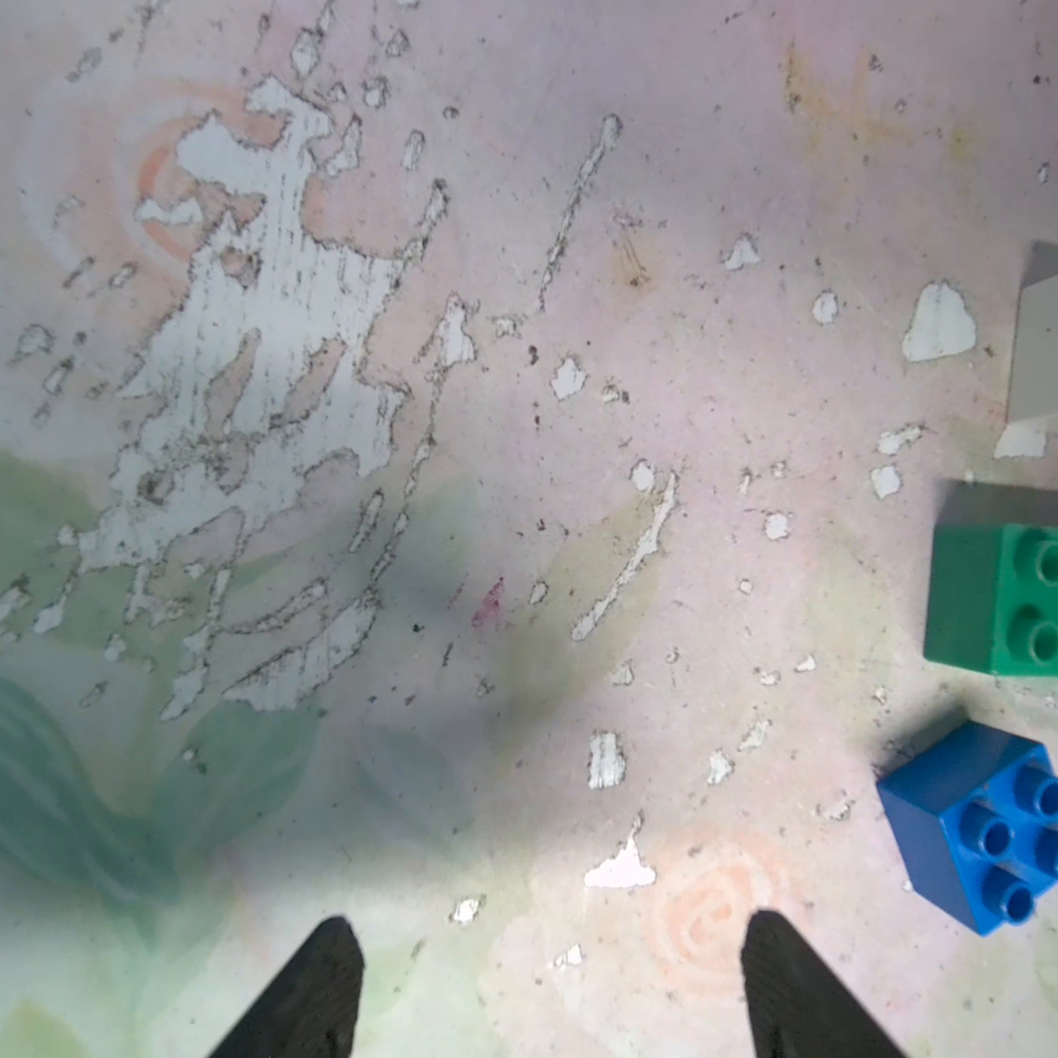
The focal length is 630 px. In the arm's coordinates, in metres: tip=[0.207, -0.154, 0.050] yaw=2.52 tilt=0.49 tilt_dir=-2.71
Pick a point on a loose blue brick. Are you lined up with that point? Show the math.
Loose blue brick: at (983, 826)
Going straight down, the gripper lands at: (504, 811)
Offset right in the image: about 0.099 m
Offset up in the image: about -0.004 m
Image right, in the arm's axes = (cos(yaw), sin(yaw)) = (cos(2.52), sin(2.52)) = (-0.813, 0.582)
Image up, in the arm's axes = (-sin(yaw), cos(yaw)) = (-0.582, -0.813)
Move = offset right * image right + offset up * image up = 0.099 * (-0.813, 0.582) + (-0.004) * (-0.582, -0.813) = (-0.078, 0.061) m
Target = tip + move = (0.207, -0.154) + (-0.078, 0.061) = (0.129, -0.093) m
Length of the move = sqrt((-0.078)^2 + 0.061^2) = 0.099 m
Lined up (within 0.02 m)? 0.099 >= 0.02, so no
